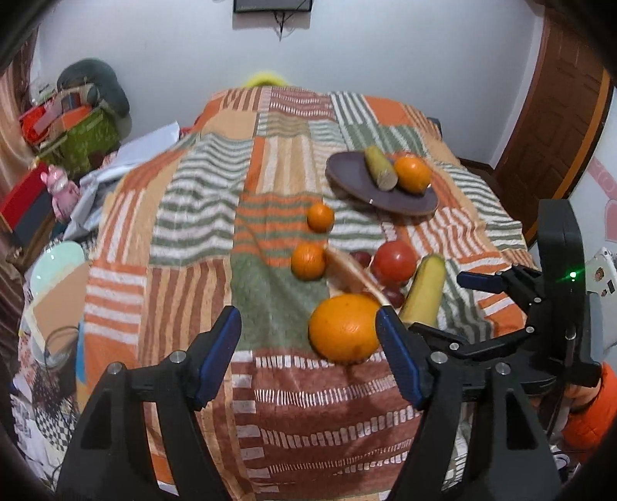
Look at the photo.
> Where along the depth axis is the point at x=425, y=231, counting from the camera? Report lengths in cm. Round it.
31
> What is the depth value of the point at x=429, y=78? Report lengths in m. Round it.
1.13
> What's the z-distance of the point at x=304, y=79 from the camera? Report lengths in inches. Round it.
45
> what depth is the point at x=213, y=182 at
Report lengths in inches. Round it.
12
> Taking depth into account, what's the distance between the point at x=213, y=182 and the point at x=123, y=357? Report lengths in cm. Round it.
26
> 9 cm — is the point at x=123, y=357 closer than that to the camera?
no
